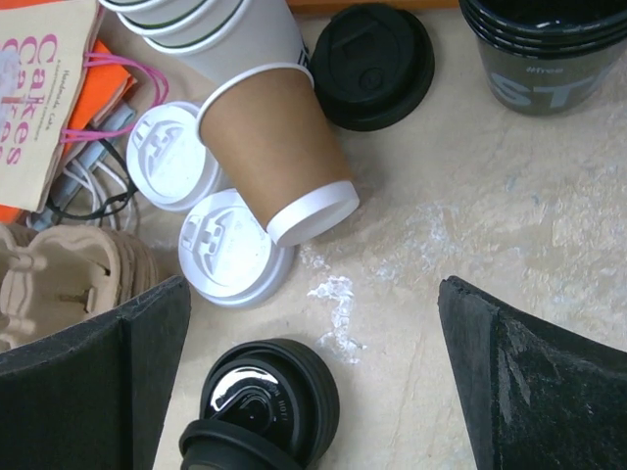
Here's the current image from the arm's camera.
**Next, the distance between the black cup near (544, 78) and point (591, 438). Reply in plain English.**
Just about 187 millimetres.

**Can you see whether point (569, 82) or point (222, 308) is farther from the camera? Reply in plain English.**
It's point (222, 308).

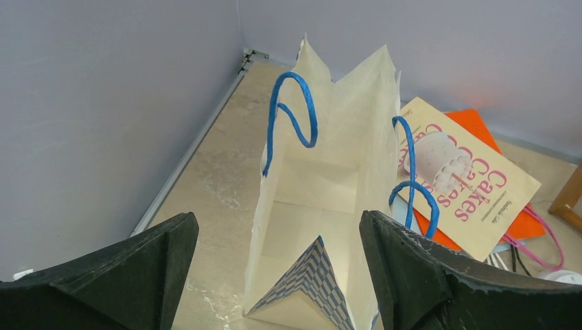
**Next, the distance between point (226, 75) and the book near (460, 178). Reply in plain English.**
Just about 515 millimetres.

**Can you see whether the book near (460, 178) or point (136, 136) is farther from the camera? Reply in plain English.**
It's the book near (460, 178).

